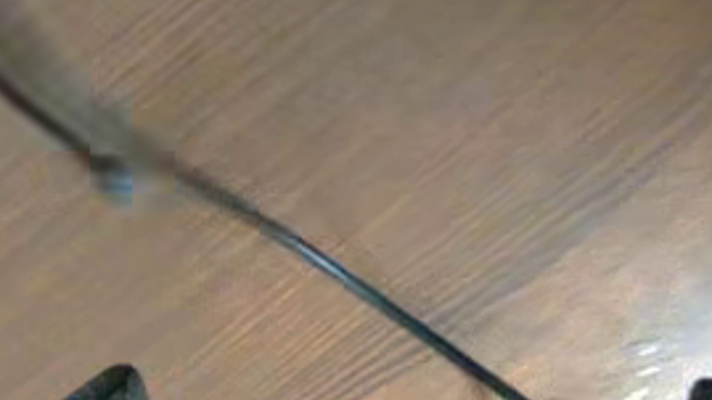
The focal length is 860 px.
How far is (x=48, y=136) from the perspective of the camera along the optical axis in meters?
0.394

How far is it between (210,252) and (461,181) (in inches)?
4.52

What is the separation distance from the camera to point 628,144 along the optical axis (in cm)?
37.9

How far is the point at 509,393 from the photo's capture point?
0.372 meters

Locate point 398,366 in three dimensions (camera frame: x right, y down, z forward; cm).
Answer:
(1.9, 7.1, 37.7)

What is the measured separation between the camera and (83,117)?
1.293 ft

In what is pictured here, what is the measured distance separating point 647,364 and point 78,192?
0.260 m

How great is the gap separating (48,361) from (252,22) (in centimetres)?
17.2

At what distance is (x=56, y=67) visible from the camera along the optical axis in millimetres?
397

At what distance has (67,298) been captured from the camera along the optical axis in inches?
15.27

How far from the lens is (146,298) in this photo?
38.6 cm

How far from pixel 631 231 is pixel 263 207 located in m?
0.163

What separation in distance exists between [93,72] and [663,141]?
0.260m

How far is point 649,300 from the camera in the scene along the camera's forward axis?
373 millimetres

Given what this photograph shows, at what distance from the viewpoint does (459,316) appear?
37.7 cm

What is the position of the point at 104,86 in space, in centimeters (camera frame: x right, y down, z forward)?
(-11.3, -5.2, 39.5)

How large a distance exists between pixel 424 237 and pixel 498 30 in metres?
0.100

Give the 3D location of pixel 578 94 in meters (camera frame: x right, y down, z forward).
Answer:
(0.102, -0.048, 0.382)
